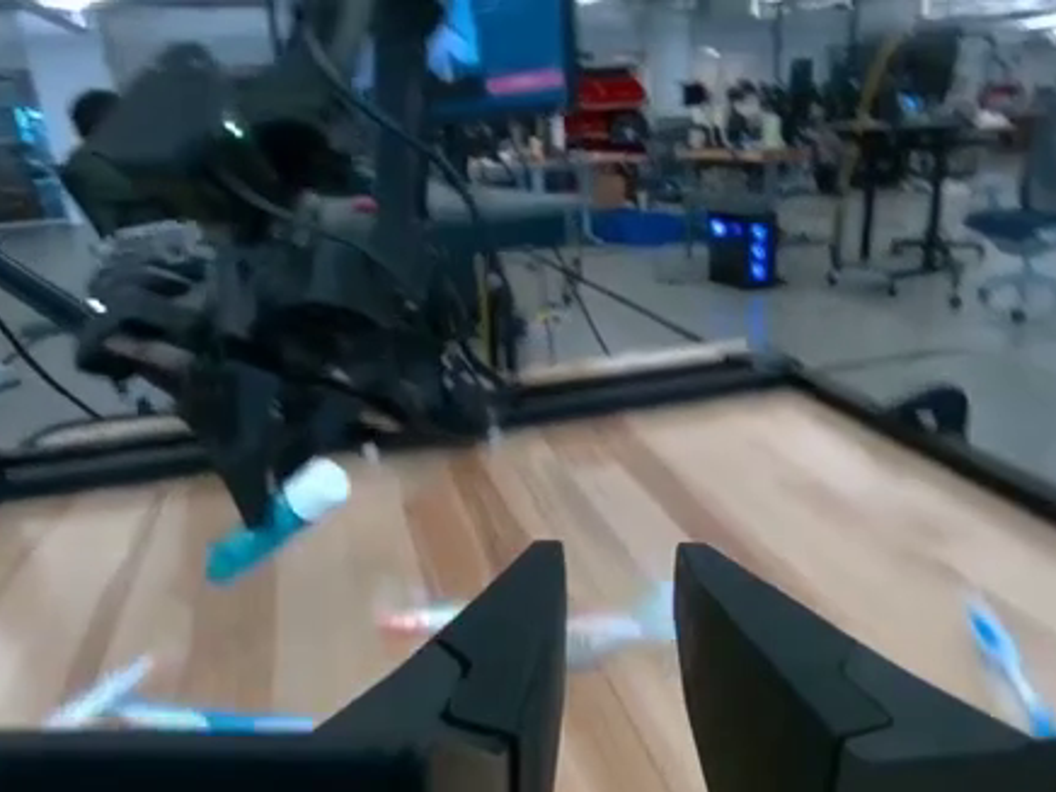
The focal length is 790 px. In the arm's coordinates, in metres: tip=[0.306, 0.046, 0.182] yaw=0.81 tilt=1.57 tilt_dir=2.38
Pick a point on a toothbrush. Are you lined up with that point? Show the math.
Toothbrush: pixel (994, 643)
Where the gripper would land if it went straight down: below the picture
Gap right in the picture ≈ 0.202 m
Gap up in the picture ≈ 0.233 m
Picture right, in the arm's axes = (cos(yaw), sin(yaw)) = (cos(0.81), sin(0.81)) = (0.689, 0.724)
Picture up, in the arm's axes = (-sin(yaw), cos(yaw)) = (-0.724, 0.689)
Move = gap right × picture right + gap up × picture up = 0.202 × (0.689, 0.724) + 0.233 × (-0.724, 0.689) = (-0.030, 0.307) m
Target = tip + move = (0.306, 0.046) + (-0.030, 0.307) = (0.276, 0.353) m
Length of the move = √((-0.030)² + 0.307²) = 0.308 m
Lined up (within 0.02 m)? 0.308 ≥ 0.02, so no
